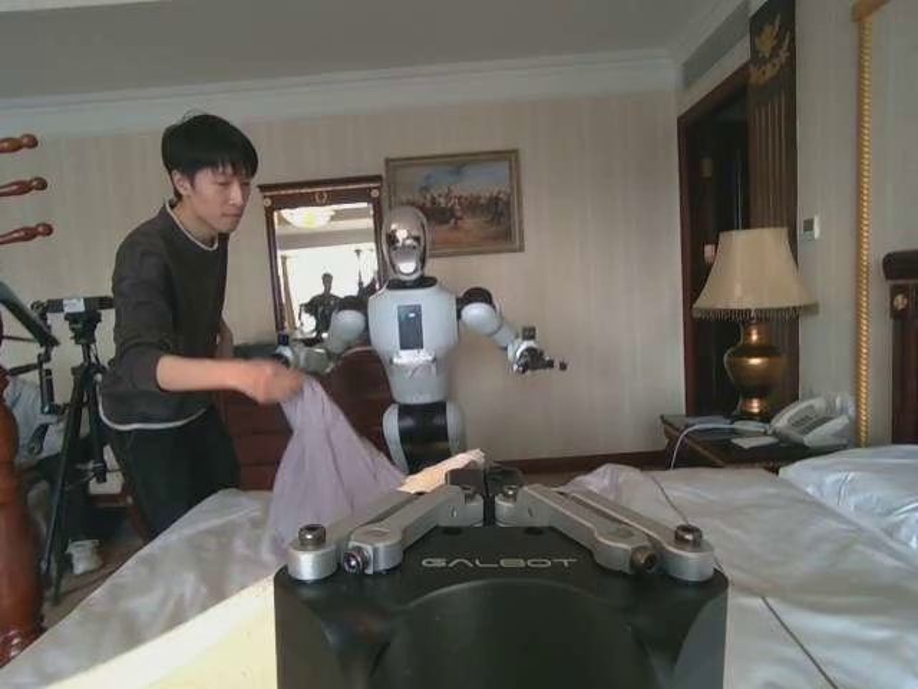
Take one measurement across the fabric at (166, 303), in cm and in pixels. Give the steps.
Actual size ≈ 54.7 cm
Edge pixels: (152, 424), (176, 220)
Size in the image = √((176 - 152)² + (424 - 220)²) = 205 px
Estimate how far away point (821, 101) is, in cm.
204.2
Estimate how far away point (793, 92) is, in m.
2.186
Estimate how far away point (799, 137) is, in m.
2.180
